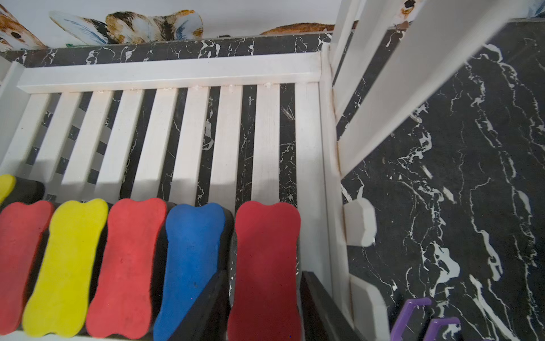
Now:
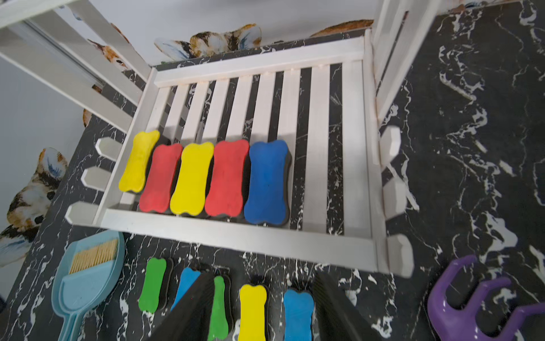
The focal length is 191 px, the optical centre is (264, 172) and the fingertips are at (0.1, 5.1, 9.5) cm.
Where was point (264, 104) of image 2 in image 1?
[193, 137]
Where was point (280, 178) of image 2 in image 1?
[212, 270]
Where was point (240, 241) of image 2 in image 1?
out of view
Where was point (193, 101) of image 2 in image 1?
[84, 120]
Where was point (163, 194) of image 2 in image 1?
[12, 298]
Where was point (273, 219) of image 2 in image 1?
out of view
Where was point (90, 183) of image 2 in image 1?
out of view
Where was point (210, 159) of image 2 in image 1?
[100, 232]
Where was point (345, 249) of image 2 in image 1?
out of view
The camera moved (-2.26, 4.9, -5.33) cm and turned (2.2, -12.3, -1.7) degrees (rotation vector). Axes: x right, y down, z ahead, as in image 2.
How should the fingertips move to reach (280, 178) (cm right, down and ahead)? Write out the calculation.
In image 1: (212, 270)
Lens distortion: small
With the camera's turn undone = (212, 270) rotated by (-2.2, 12.3, 1.7) degrees = (251, 275)
Parallax in y = 275 − 178 = 97 px
Pixels from centre = 275 − 172 = 103 px
Depth = (focal length × move down − pixels from centre × move ahead) ÷ parallax = (191 × 4.9 − 103 × (-5.33)) ÷ 97 = (935.9 − (-548.99)) ÷ 97 = 1484.89 ÷ 97 = 15.3 cm
Right of the camera = (x − centre x) × depth ÷ focal length = (280 − 264) × 15.3 ÷ 191 = 1.3 cm
Down from the camera = (y − centre y) × depth ÷ focal length = (178 − 172) × 15.3 ÷ 191 = 0.5 cm
From the fingertips = (right, down, depth) − fingertips = (1.3, 0.5, 15.3) − (0.1, 5.1, 9.5) = (1.2, -4.6, 5.8) cm
Between the fingers? no
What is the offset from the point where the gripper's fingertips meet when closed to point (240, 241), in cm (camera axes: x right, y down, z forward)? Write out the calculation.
In image 1: out of view, so can't triangulate
Depth by eye ≈ 16.4 cm
Right of the camera ≈ -2.0 cm
Down from the camera ≈ 5.5 cm
From the fingertips = (right, down, depth) − fingertips = (-2.0, 5.5, 16.4) − (0.1, 5.1, 9.5) = (-2.1, 0.4, 6.9) cm
Between the fingers? no
